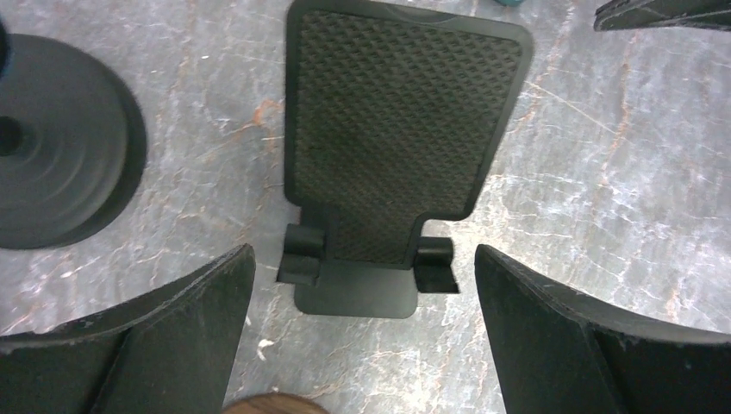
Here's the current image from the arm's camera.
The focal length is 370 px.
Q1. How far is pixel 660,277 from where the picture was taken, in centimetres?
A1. 23.9 cm

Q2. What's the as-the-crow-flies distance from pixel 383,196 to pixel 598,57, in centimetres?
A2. 20.5 cm

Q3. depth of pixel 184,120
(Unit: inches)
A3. 8.3 in

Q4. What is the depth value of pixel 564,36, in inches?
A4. 9.3 in

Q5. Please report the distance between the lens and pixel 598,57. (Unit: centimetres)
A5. 23.9 cm

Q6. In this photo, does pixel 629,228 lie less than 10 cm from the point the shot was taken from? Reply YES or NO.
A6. NO

